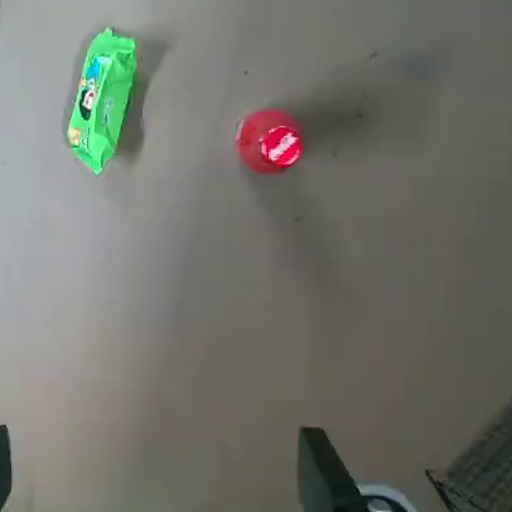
How long is the green snack located at <105, 85>? Use cm. No need to be exact. Number only. 12
Judging by the image, how wide do you think the green snack located at <105, 85> is? Use cm. No need to be exact. Number only. 5
Ranking the green snack located at <105, 85> and the red bottle located at <267, 135> by distance from the camera, which comes out farther? green snack
